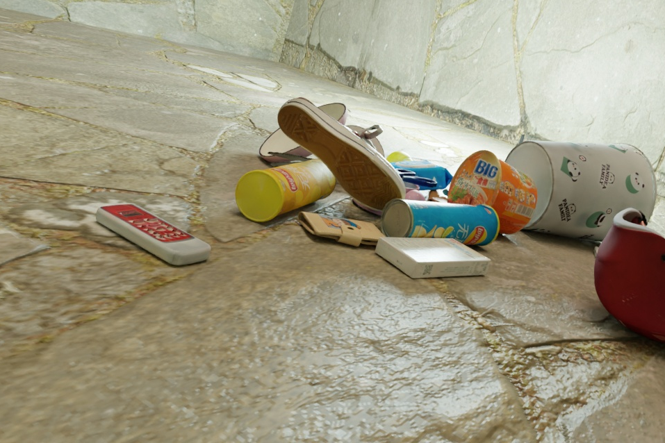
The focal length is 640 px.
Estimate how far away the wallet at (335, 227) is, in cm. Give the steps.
Edges: (299, 221), (383, 235)
Real size parallel to the image plane ~ 12.3 cm
Apparent size = sqrt((383 - 299)**2 + (235 - 221)**2) = 85 px
Distance from the camera = focal length * real size / apparent size = 640 * 12.3 / 85 = 92.6 cm
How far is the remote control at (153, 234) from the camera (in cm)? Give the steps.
Edges: (102, 207), (203, 261)
Real size parallel to the image plane ~ 12.6 cm
Apparent size = sqrt((203 - 102)**2 + (261 - 207)**2) = 115 px
Distance from the camera = focal length * real size / apparent size = 640 * 12.6 / 115 = 70.1 cm
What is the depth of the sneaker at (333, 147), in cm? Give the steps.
Edges: (288, 100), (393, 199)
Real size parallel to the image plane ~ 22.8 cm
Apparent size = sqrt((393 - 288)**2 + (199 - 100)**2) = 144 px
Distance from the camera = focal length * real size / apparent size = 640 * 22.8 / 144 = 101.3 cm
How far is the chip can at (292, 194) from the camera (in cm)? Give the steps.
Edges: (237, 205), (327, 167)
Real size parallel to the image plane ~ 14.8 cm
Apparent size = sqrt((327 - 237)**2 + (205 - 167)**2) = 98 px
Distance from the camera = focal length * real size / apparent size = 640 * 14.8 / 98 = 96.7 cm
